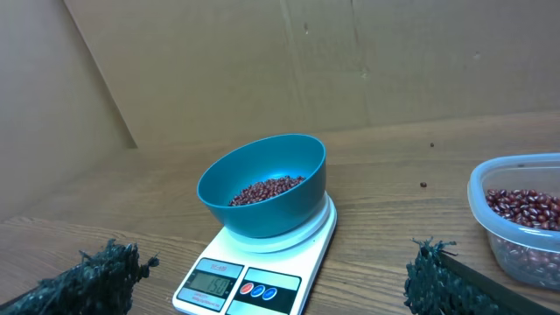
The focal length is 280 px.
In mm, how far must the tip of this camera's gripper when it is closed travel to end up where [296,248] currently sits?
242

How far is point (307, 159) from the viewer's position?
1.318 feet

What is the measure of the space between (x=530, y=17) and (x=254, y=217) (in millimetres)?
521

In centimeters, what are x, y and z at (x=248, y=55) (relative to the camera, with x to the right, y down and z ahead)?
(-6.7, -23.6, 66.2)

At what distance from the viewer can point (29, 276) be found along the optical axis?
1.570ft

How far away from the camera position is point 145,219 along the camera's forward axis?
0.536m

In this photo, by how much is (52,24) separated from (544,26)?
45.73 inches

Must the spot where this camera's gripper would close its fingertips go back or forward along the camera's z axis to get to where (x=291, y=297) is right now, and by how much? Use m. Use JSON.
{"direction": "forward", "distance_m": 0.181}

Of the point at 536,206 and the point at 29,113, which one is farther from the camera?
the point at 29,113

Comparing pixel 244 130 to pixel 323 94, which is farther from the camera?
pixel 244 130

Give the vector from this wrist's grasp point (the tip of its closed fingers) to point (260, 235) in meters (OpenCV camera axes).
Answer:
(-0.019, 0.055, 0.225)

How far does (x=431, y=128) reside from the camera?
535 mm

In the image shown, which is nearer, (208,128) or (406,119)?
(406,119)

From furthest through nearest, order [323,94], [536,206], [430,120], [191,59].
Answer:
[191,59], [323,94], [430,120], [536,206]

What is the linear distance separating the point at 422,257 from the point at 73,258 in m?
0.580

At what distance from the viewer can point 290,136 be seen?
0.414 meters

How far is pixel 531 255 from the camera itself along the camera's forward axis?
21.7 cm

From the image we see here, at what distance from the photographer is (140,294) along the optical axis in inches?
14.35

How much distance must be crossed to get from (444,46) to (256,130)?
45.2 cm

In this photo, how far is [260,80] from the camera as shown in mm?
680

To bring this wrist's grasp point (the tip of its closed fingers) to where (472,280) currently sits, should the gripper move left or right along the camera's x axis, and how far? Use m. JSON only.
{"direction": "right", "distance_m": 0.048}

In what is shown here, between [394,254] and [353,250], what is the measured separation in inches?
1.72

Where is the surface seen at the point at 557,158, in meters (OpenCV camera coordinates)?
(0.263, 0.002, 0.264)

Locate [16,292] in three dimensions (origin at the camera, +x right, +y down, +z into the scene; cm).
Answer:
(-41.3, 21.5, 44.6)

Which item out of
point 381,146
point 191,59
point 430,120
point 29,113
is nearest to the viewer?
point 381,146

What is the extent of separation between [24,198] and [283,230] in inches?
33.83

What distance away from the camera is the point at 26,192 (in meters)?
0.793
